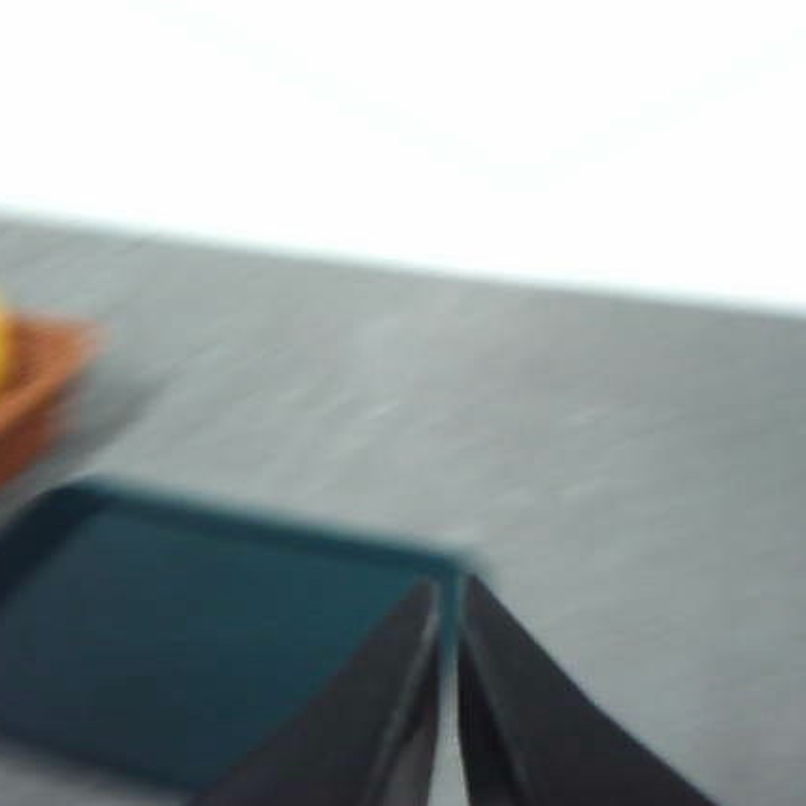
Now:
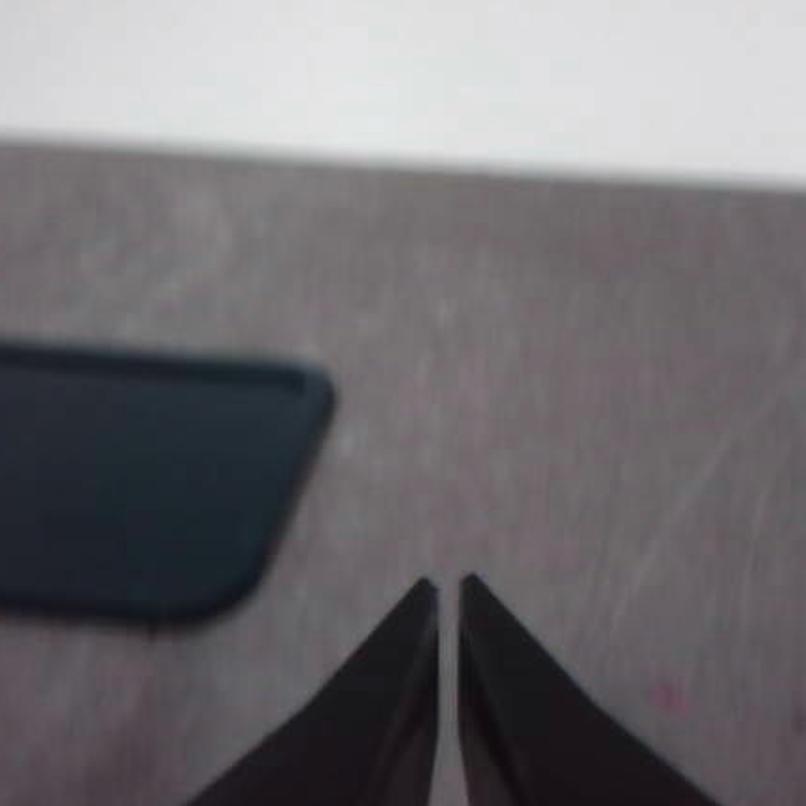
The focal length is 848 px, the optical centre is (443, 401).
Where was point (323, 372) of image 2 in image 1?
[478, 552]
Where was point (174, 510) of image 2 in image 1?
hidden
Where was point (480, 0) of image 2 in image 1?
[639, 147]
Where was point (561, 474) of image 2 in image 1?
[682, 686]
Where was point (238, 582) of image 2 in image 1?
hidden
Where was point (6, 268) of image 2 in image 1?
[217, 407]
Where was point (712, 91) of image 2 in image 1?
out of view
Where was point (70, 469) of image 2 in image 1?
[275, 642]
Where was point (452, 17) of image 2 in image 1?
[611, 160]
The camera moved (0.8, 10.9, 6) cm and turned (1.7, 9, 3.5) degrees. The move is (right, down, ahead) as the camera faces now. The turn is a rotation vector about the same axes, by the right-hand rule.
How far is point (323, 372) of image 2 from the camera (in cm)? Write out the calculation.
In image 1: (478, 552)
Lens distortion: small
Corrected for the turn = (478, 552) rotated by (-1.7, -9, -3.5) degrees = (354, 581)
Shift in y = 581 - 372 = 209 px
Pixels from centre = 581 - 401 = 180 px
Depth = (focal length * move down - pixels from centre * move ahead) / shift = (848 * 10.9 - 180 * 6) / 209 = (9243.2 - 1080) / 209 = 8163.2 / 209 = 39.1 cm
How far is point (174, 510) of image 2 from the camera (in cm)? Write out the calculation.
In image 1: hidden, so can't triangulate
Depth by eye ~ 31.5 cm
